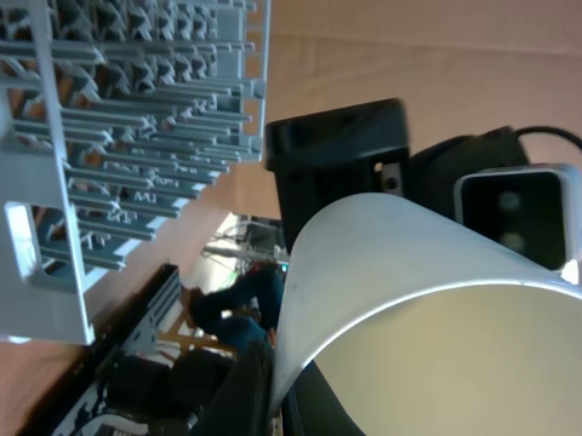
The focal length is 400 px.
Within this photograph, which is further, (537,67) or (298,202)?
(537,67)

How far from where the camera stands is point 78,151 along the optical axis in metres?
0.368

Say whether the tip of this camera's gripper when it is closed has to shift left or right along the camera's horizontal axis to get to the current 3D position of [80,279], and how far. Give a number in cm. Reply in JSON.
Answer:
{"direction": "left", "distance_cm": 13.4}

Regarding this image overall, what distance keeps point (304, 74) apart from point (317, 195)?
660 mm

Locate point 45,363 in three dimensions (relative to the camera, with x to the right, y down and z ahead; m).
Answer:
(-0.242, 0.144, 0.372)

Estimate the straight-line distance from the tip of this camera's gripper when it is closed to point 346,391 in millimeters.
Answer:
53

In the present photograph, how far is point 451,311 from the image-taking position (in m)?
0.136

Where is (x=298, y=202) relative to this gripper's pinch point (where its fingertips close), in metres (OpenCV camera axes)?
(0.010, -0.042, 0.104)

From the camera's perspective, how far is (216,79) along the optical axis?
61.5 centimetres

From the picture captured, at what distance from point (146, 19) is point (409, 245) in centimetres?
44.6

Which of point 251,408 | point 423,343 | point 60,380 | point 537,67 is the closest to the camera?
point 251,408

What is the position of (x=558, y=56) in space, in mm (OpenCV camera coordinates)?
(484, -294, 735)

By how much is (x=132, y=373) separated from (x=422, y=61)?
0.719 m

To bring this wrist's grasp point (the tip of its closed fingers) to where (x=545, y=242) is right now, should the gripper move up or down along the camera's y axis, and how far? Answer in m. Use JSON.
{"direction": "up", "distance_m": 0.024}

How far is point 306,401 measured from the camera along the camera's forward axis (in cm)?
6.5

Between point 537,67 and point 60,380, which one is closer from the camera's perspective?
point 60,380

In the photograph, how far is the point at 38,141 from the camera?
224 millimetres

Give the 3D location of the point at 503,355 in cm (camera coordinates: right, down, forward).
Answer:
(6.5, 4.2, 12.3)

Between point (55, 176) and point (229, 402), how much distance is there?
0.694 feet

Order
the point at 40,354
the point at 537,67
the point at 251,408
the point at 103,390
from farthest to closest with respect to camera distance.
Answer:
the point at 537,67 > the point at 103,390 > the point at 40,354 > the point at 251,408

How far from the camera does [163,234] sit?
59.0 cm

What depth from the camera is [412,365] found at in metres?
0.140

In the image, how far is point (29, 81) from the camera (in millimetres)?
204

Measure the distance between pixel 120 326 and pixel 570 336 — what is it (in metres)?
0.506

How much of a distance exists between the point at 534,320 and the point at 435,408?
0.143 ft

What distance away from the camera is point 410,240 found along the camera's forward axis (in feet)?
0.309

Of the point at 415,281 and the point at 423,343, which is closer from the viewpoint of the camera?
the point at 415,281
